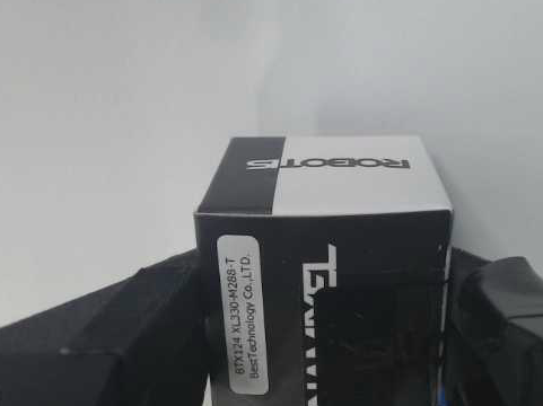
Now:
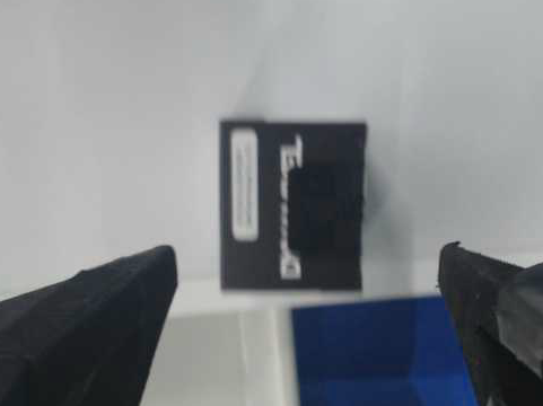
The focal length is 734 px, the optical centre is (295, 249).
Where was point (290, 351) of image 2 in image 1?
hidden
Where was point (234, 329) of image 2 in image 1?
hidden
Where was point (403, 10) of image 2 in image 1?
out of view
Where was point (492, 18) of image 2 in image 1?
out of view
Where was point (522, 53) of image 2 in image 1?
out of view
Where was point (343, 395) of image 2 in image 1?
out of view
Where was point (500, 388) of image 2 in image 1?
on the gripper
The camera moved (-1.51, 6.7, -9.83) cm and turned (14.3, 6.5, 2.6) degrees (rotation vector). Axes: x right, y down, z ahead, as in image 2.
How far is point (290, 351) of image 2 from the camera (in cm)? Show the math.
In image 1: hidden, so can't triangulate
Depth ≈ 35.5 cm
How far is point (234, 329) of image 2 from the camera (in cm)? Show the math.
In image 1: hidden, so can't triangulate
Depth ≈ 38.7 cm
